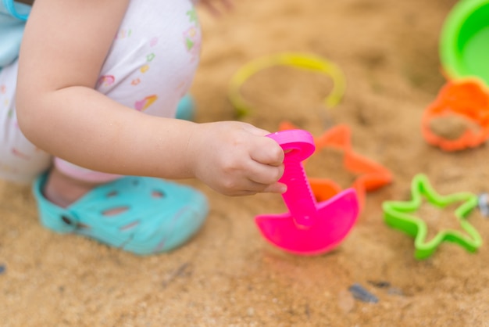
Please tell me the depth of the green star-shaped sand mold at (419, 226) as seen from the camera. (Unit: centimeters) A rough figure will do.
61 cm.
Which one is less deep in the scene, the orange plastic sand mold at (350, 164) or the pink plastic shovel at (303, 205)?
The pink plastic shovel.
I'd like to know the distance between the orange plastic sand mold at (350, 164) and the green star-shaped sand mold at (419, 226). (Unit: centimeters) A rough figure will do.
11 cm.
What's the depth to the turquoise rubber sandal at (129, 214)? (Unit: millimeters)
623 mm.
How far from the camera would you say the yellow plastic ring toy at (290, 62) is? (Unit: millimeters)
832 mm.
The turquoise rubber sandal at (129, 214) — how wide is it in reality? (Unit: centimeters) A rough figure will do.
6 cm.
